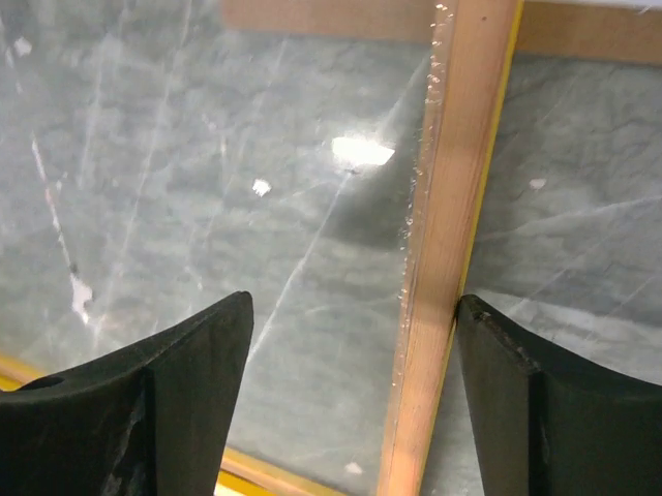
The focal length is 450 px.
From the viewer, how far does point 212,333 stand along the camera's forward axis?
4.55 inches

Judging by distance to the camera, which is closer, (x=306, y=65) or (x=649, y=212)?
(x=649, y=212)

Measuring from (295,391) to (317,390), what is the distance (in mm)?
14

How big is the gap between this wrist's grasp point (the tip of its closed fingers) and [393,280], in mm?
27

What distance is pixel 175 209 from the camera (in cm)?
19.9

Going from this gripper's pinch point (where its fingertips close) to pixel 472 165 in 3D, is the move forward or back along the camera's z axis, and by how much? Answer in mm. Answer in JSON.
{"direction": "back", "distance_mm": 22}

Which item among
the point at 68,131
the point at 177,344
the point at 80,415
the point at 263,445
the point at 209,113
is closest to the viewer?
the point at 80,415

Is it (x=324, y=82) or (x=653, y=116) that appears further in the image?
(x=324, y=82)

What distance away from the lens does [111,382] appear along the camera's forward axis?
7.7cm

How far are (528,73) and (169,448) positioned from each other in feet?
0.411

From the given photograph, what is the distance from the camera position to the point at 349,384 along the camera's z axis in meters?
0.209

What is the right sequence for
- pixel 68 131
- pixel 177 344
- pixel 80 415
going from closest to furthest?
pixel 80 415 → pixel 177 344 → pixel 68 131

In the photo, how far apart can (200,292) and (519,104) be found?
0.534 feet

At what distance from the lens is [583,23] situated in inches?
4.11

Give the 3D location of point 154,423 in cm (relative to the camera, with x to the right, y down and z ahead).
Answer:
(-3.2, 3.2, 8.6)

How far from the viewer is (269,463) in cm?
27.0

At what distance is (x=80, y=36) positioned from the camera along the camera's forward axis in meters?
0.174

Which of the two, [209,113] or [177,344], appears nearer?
[177,344]

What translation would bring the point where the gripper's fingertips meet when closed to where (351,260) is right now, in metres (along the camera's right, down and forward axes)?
(0.000, -0.013, 0.024)

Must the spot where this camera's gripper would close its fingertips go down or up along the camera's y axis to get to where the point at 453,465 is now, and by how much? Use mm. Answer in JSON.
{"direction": "down", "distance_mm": 85}

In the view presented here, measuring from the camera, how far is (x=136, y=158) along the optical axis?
0.193 m

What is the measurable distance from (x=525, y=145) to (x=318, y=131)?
67 mm

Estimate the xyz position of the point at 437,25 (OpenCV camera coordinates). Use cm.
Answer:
(2.9, -6.0, 11.9)

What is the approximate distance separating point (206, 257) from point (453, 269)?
0.370ft

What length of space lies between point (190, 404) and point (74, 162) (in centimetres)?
15.4

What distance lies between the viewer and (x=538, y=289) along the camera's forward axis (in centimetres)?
14.7

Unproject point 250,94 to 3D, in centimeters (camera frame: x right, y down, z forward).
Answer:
(-2.7, -5.3, 15.6)
